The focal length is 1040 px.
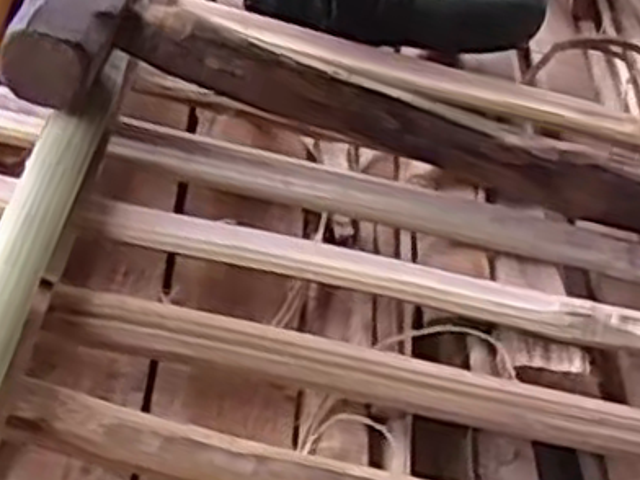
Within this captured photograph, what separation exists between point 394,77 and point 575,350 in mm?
145

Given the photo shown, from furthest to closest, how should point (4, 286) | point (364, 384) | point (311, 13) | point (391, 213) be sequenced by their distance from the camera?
point (311, 13)
point (391, 213)
point (364, 384)
point (4, 286)

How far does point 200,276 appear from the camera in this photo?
0.372 meters

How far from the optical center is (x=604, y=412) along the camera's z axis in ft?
1.195

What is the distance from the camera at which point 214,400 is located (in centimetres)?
35.2

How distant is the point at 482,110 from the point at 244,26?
11.1cm

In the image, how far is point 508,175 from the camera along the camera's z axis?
15.73 inches

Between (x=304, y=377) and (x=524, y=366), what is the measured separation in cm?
8.4

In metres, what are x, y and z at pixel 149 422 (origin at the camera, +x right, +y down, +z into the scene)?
(-0.051, 0.054, 0.316)

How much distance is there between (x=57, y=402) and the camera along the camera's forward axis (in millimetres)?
312

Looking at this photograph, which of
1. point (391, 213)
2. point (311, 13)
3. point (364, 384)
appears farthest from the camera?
point (311, 13)

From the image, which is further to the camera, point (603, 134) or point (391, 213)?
point (603, 134)

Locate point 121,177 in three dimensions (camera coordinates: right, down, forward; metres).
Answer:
(-0.073, -0.023, 0.386)

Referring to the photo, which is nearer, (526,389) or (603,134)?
(526,389)

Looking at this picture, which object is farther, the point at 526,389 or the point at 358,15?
the point at 358,15

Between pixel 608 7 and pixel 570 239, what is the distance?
21.2 cm

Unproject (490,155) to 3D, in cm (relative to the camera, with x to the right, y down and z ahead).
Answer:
(6.5, -3.2, 39.4)

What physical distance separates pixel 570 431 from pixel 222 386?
0.119m

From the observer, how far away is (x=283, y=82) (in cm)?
37.8

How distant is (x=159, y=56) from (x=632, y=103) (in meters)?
0.284

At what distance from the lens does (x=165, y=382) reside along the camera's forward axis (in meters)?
0.350

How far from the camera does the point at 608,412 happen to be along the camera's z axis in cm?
36.4

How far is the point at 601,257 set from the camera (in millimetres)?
407
